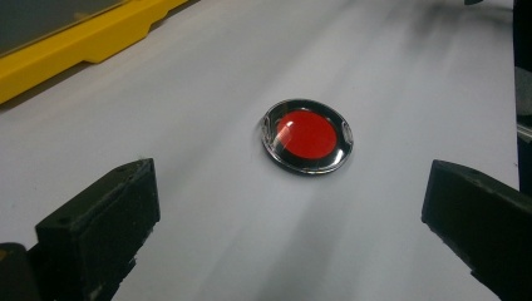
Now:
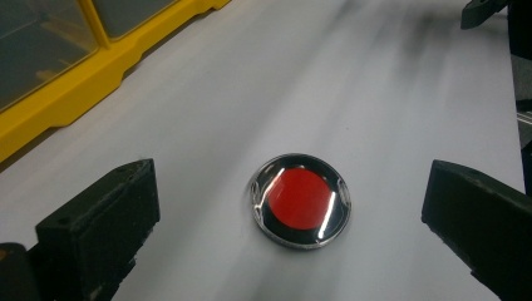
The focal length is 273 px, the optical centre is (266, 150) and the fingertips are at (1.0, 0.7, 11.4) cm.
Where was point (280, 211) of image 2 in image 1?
[288, 142]
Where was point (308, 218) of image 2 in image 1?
[313, 150]
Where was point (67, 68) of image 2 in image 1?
[99, 11]
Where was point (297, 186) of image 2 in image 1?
[304, 124]
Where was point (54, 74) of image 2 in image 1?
[87, 15]
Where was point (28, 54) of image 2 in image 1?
out of view
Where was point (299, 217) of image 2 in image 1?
[305, 148]
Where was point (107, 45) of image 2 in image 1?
out of view
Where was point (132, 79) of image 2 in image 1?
[157, 32]
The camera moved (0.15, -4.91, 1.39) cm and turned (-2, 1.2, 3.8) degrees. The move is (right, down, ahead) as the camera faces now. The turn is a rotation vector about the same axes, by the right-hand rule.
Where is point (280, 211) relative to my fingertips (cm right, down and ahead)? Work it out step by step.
In image 1: (288, 142)
Lens distortion: small
Corrected for the turn = (288, 142) rotated by (2, -1.2, -3.8) degrees = (281, 131)
Shift in y = 131 − 211 = -80 px
Pixels from centre = 131 − 150 = -19 px
Depth = (focal length × move down − pixels from centre × move ahead) ÷ shift = (273 × (-4.91) − (-19) × 1.39) ÷ (-80) = (-1340.43 − (-26.41)) ÷ (-80) = -1314.02 ÷ (-80) = 16.4 cm
Right of the camera = (x − centre x) × depth ÷ focal length = (280 − 266) × 16.4 ÷ 273 = 0.8 cm
Down from the camera = (y − centre y) × depth ÷ focal length = (211 − 150) × 16.4 ÷ 273 = 3.7 cm
Offset = (right, down, depth) − fingertips = (0.8, 3.7, 16.4) − (1.0, 0.7, 11.4) = (-0.2, 3.0, 5.0) cm
If I closed now, would that point be between the fingertips? no
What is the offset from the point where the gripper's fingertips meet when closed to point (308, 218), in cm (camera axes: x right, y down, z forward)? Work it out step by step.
In image 1: (313, 150)
Lens distortion: small
Corrected for the turn = (313, 150) rotated by (2, -1.2, -3.8) degrees = (307, 138)
Shift in y = 138 − 218 = -80 px
Pixels from centre = 138 − 150 = -12 px
Depth = (focal length × move down − pixels from centre × move ahead) ÷ shift = (273 × (-4.91) − (-12) × 1.39) ÷ (-80) = (-1340.43 − (-16.68)) ÷ (-80) = -1323.75 ÷ (-80) = 16.5 cm
Right of the camera = (x − centre x) × depth ÷ focal length = (308 − 266) × 16.5 ÷ 273 = 2.5 cm
Down from the camera = (y − centre y) × depth ÷ focal length = (218 − 150) × 16.5 ÷ 273 = 4.1 cm
Offset = (right, down, depth) − fingertips = (2.5, 4.1, 16.5) − (1.0, 0.7, 11.4) = (1.5, 3.4, 5.1) cm
If I closed now, would that point be between the fingertips? no
